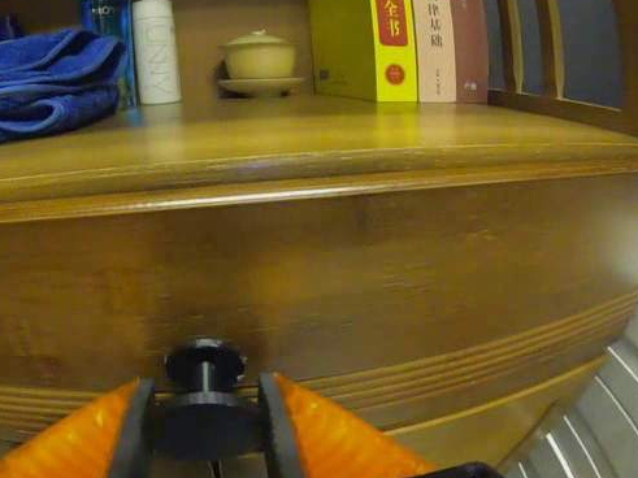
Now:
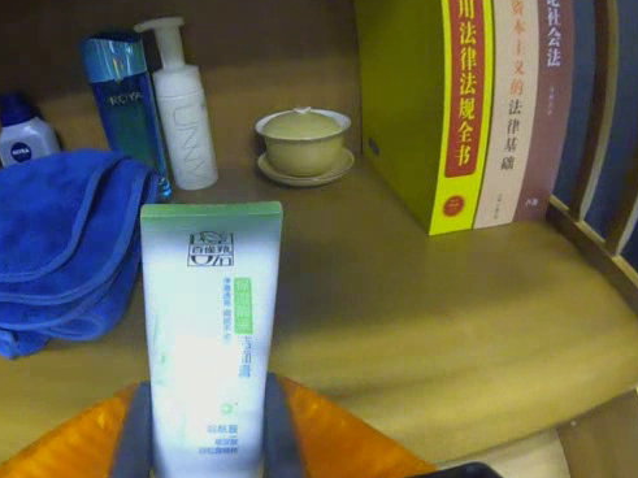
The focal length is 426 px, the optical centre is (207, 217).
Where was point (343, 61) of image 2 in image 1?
[296, 8]
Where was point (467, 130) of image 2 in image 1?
[392, 7]
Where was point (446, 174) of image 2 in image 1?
[381, 42]
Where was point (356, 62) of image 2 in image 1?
[306, 6]
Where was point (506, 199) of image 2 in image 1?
[443, 75]
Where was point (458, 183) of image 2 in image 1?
[394, 53]
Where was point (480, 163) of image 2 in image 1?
[410, 37]
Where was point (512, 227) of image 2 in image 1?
[457, 102]
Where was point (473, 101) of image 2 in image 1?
out of view
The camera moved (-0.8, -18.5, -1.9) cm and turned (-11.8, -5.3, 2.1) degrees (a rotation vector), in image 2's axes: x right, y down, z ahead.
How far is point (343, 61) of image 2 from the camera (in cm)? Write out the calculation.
Same point in image 1: (296, 8)
Lens distortion: too large to triangulate
Estimated depth ≈ 37.2 cm
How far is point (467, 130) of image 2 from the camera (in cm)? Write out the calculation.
Same point in image 1: (392, 7)
Lens distortion: too large to triangulate
Estimated depth ≈ 23.9 cm
